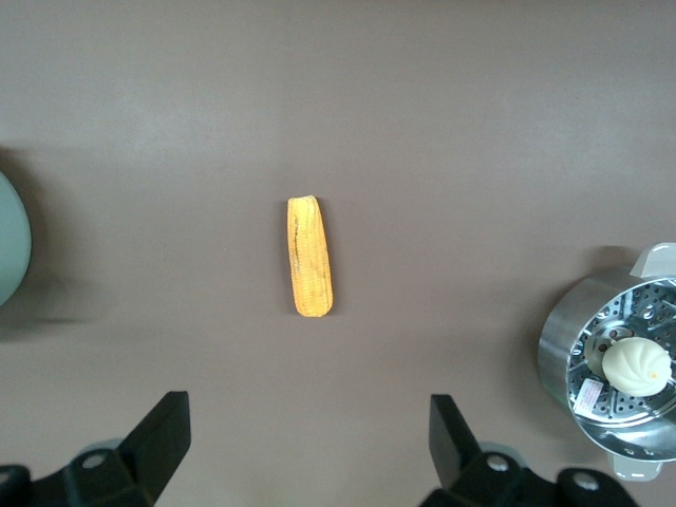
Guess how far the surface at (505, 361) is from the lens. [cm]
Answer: 57
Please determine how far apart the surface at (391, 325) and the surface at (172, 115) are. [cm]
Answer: 40
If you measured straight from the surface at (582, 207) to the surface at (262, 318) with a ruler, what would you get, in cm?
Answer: 45
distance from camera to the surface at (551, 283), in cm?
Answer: 55
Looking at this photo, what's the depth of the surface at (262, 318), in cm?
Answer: 57
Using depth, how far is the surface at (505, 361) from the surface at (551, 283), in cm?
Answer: 13
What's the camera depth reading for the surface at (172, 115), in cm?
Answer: 52
